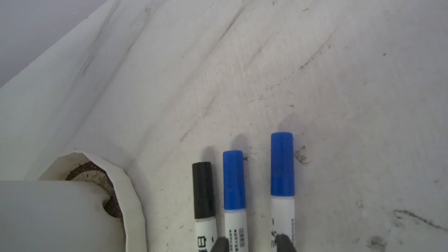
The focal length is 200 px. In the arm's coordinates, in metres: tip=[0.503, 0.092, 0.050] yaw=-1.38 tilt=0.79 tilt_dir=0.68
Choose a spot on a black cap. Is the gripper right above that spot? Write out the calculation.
Black cap: pixel (203, 190)
Where the gripper would land: (267, 232)
Gap right in the picture ≈ -0.039 m
Gap up in the picture ≈ 0.023 m
Picture right, in the arm's axes = (cos(yaw), sin(yaw)) = (cos(-1.38), sin(-1.38)) = (0.190, -0.982)
Picture up, in the arm's axes = (-sin(yaw), cos(yaw)) = (0.982, 0.190)
Move = gap right × picture right + gap up × picture up = -0.039 × (0.190, -0.982) + 0.023 × (0.982, 0.190) = (0.015, 0.043) m
Target = tip + move = (0.503, 0.092) + (0.015, 0.043) = (0.518, 0.135) m
Length of the move = √(0.015² + 0.043²) = 0.046 m
Lined up (within 0.02 m)? 0.046 ≥ 0.02, so no
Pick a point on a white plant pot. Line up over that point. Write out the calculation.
White plant pot: pixel (50, 237)
Where the gripper would land: (267, 232)
Gap right in the picture ≈ -0.120 m
Gap up in the picture ≈ -0.002 m
Picture right, in the arm's axes = (cos(yaw), sin(yaw)) = (cos(-1.38), sin(-1.38)) = (0.190, -0.982)
Picture up, in the arm's axes = (-sin(yaw), cos(yaw)) = (0.982, 0.190)
Move = gap right × picture right + gap up × picture up = -0.120 × (0.190, -0.982) + (-0.002) × (0.982, 0.190) = (-0.025, 0.117) m
Target = tip + move = (0.503, 0.092) + (-0.025, 0.117) = (0.478, 0.209) m
Length of the move = √((-0.025)² + 0.117²) = 0.120 m
Already lined up (within 0.02 m)? 0.120 ≥ 0.02, so no
